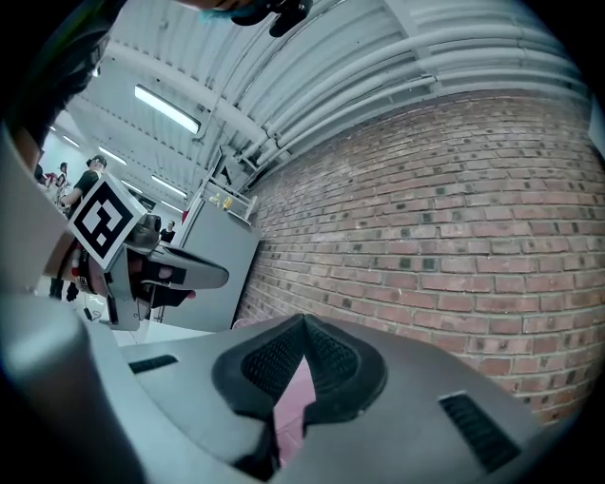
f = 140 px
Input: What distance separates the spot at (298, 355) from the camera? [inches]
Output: That's 3.6 in.
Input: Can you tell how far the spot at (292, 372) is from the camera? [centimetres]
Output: Roughly 8.2 cm from the viewpoint.
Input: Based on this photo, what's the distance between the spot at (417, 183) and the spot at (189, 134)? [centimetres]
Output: I get 333.9 cm.
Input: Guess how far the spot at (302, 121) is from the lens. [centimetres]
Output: It's about 111.6 cm away.
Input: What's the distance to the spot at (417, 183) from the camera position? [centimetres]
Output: I'd say 48.7 cm.
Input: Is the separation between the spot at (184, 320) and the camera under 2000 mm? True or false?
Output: True.
